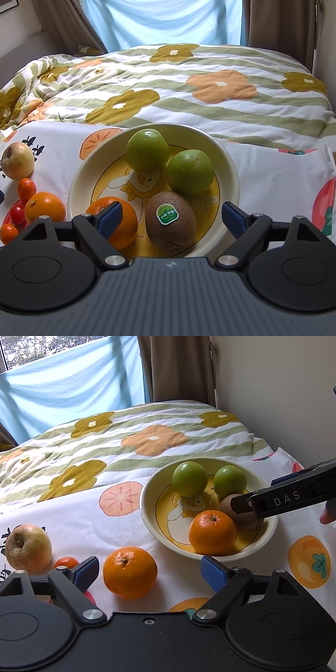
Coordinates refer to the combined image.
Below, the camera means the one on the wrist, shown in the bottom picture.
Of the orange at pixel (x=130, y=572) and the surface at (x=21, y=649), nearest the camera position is the surface at (x=21, y=649).
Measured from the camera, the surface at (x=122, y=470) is 672 mm away.
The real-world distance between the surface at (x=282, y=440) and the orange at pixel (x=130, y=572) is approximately 986 mm.
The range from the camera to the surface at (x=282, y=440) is 828 mm.
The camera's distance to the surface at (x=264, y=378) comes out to 753 mm.
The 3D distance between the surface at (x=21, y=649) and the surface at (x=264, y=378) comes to 1149 mm.
